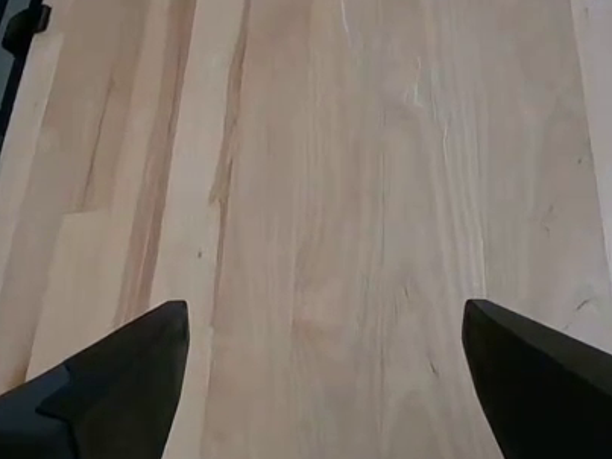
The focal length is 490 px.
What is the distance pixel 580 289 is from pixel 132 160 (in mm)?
275

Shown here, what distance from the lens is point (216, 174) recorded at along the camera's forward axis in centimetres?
30.2

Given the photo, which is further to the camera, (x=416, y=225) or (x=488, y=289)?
(x=416, y=225)

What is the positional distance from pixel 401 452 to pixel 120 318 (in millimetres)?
180

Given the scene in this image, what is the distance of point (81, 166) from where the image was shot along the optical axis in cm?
35.3

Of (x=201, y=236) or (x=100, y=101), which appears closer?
(x=201, y=236)

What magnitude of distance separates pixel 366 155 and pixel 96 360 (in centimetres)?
21.3

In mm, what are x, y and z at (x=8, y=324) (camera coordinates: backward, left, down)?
(-330, 208, 66)

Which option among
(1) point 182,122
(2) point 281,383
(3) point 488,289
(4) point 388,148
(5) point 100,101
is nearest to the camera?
(3) point 488,289

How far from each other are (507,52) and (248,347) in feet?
0.662

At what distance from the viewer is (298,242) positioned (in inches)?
10.45

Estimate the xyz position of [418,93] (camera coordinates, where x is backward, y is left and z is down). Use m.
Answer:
(-0.268, -0.060, -0.073)

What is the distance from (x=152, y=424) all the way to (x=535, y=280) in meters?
0.183

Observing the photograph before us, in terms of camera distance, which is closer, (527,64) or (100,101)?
(527,64)

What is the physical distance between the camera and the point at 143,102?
1.145 ft

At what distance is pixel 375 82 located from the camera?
28.0cm

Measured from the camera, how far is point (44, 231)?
346mm

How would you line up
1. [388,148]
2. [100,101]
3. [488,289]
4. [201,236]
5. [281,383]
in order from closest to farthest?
[488,289] → [281,383] → [388,148] → [201,236] → [100,101]

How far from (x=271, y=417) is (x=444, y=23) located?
0.749ft

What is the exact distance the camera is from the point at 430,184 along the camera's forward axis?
24.8 cm

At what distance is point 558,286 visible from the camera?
21.2cm

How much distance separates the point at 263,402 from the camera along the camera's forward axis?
0.244 metres

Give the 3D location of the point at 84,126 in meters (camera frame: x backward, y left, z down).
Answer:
(-0.367, 0.170, -0.078)
